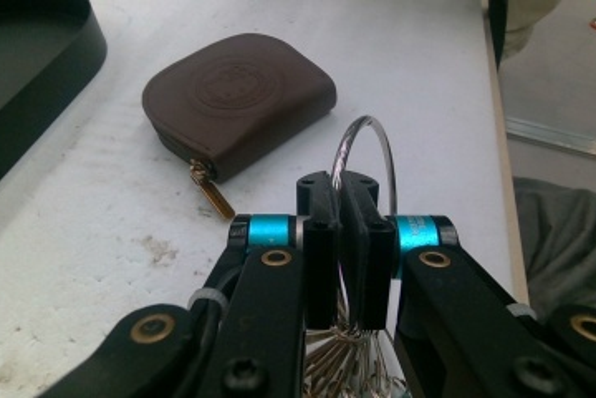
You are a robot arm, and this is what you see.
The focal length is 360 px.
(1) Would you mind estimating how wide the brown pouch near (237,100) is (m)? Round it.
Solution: 0.11 meters
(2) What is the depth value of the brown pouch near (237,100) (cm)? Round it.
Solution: 21 centimeters
